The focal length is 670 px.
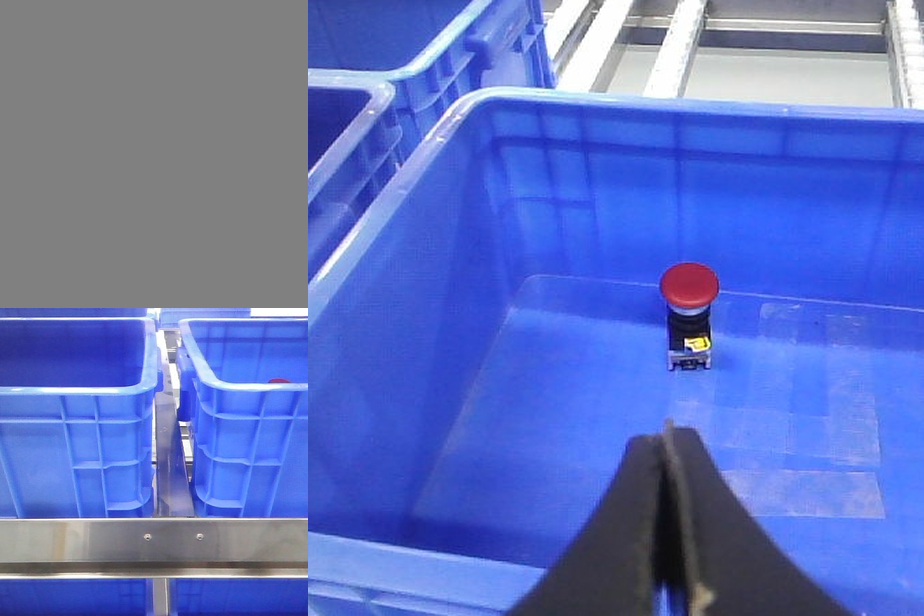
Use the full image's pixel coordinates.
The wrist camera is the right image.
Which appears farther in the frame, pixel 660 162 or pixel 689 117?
pixel 660 162

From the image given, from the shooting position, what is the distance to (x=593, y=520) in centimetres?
8.6

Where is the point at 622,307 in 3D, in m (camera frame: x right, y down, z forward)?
(0.005, -0.001, 0.524)

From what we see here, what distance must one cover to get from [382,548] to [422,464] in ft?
0.636

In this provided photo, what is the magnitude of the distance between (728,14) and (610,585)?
3.544 feet

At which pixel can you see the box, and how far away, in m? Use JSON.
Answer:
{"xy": [628, 110], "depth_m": 0.432}

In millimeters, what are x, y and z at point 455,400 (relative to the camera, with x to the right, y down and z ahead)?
(-106, 61, 456)

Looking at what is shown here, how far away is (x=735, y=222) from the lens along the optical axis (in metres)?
0.474

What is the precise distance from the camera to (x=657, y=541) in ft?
0.279

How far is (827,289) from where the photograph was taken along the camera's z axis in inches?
19.65

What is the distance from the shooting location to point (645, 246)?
510mm

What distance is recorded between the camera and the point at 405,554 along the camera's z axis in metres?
0.229

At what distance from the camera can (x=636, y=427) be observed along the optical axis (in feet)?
1.473

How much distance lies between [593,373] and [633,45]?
0.690 meters

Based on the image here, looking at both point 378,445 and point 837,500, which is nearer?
point 378,445

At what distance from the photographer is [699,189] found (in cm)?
46.1

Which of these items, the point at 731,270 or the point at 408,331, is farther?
the point at 731,270

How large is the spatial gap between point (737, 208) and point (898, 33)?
1.927 ft
